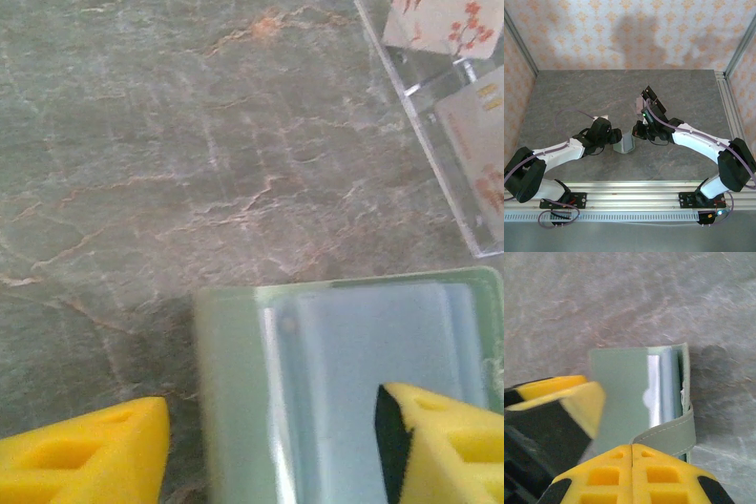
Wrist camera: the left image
<question>Tell me if the card holder @ (355, 398) is nearer to the camera than 300 mm.</question>
<answer>yes</answer>
<question>Tell me if pixel (34, 454) is nearer to the camera than 30 mm.</question>
<answer>no</answer>
<question>Tell me if pixel (298, 186) is nearer to the camera than 400 mm.</question>
<answer>yes</answer>
<question>Tell me if pixel (251, 164) is nearer to the camera than 400 mm.</question>
<answer>yes</answer>
<question>Tell me if pixel (246, 49) is nearer to the camera than 380 mm.</question>
<answer>yes</answer>
<question>Tell me if pixel (259, 378) is nearer to the camera than 300 mm.</question>
<answer>yes</answer>
